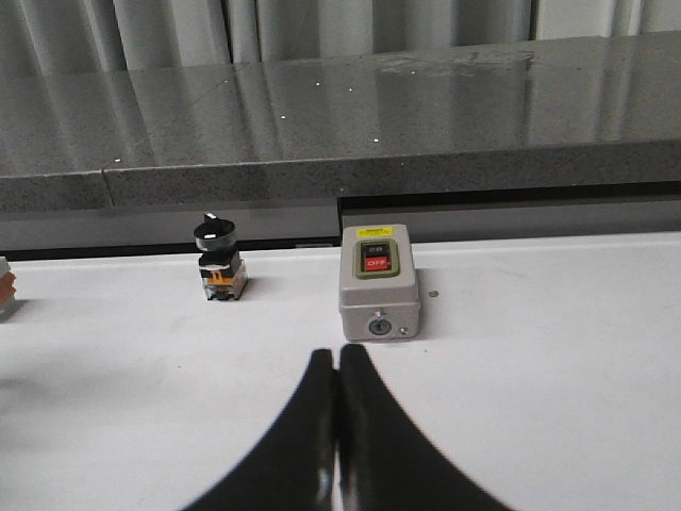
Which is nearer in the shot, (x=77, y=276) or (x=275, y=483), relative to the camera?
(x=275, y=483)

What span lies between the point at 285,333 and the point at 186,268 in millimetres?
154

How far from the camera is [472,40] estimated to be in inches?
40.87

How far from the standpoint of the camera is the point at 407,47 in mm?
1087

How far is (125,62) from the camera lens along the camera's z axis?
3.571ft

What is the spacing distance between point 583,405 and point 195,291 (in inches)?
12.72

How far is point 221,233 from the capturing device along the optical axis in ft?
1.414

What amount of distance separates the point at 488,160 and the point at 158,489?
359 mm

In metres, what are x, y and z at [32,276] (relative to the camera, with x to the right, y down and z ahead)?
(-0.304, 0.033, 0.528)

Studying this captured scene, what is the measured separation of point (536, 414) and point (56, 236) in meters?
0.487

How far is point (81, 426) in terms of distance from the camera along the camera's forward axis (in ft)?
1.129

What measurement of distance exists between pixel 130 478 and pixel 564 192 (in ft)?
1.393

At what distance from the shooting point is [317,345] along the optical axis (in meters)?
0.393

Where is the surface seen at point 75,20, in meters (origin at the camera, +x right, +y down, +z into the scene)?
(-0.527, -0.447, 1.063)

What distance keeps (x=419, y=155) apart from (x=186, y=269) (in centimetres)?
24.8

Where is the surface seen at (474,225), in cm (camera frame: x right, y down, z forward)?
(13.3, -1.8, 51.1)

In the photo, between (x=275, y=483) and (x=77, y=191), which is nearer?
(x=275, y=483)

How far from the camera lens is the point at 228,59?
41.53 inches

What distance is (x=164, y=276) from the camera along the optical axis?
503mm

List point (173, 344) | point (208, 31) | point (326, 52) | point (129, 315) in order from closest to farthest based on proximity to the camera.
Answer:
point (173, 344), point (129, 315), point (208, 31), point (326, 52)

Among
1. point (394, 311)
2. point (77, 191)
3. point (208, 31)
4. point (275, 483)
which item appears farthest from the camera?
point (208, 31)

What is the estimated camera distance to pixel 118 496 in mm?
296

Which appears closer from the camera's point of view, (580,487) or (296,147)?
(580,487)
